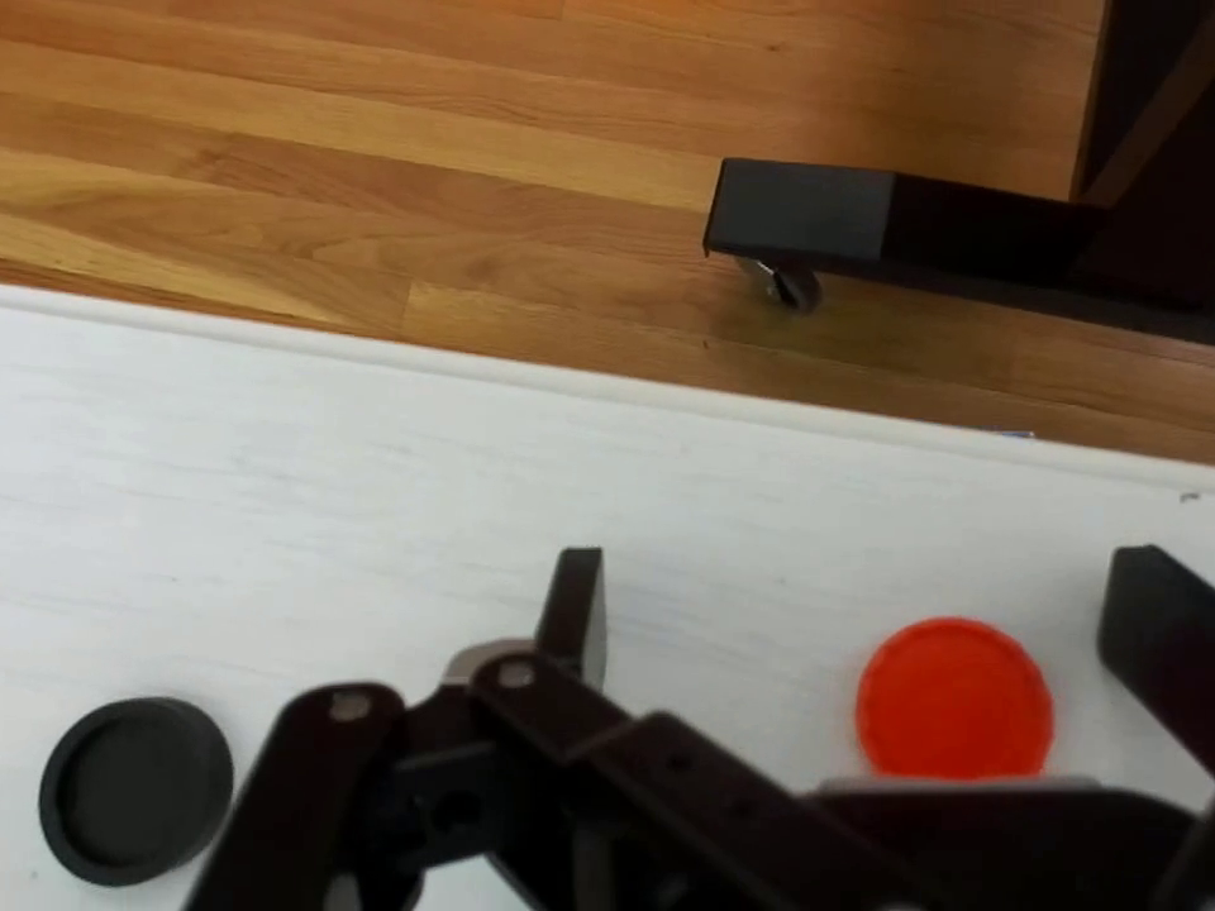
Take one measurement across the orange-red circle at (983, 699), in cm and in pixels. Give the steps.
Real size ≈ 3.1 cm
Opposite edges: (858, 699), (1051, 699)
Apparent size = 1051 - 858 = 193 px
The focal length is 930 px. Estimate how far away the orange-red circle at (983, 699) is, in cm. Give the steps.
Depth = focal length · real size / apparent size = 930 · 3.1 / 193 = 14.9 cm
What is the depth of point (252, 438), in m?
0.177
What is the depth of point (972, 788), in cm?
9.6
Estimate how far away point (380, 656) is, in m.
0.166
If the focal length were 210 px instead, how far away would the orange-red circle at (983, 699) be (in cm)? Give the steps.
Depth = focal length · real size / apparent size = 210 · 3.1 / 193 = 3.4 cm
